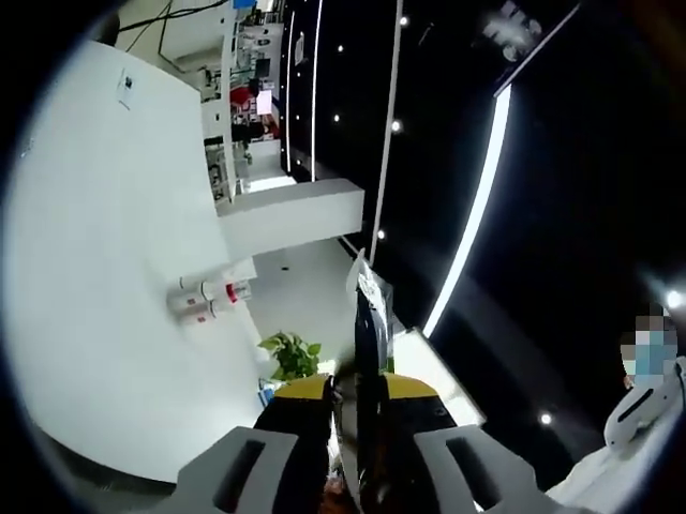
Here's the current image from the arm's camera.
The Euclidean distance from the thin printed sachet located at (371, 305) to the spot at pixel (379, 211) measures 10.6 ft.
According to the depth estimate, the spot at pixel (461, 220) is 7.0 ft from the camera.
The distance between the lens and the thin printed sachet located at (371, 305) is 0.3 ft.
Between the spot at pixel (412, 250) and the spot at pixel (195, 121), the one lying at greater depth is the spot at pixel (412, 250).
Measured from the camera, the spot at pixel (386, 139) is 8.3 ft away.
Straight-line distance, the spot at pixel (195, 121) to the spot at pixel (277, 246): 8.1 ft.
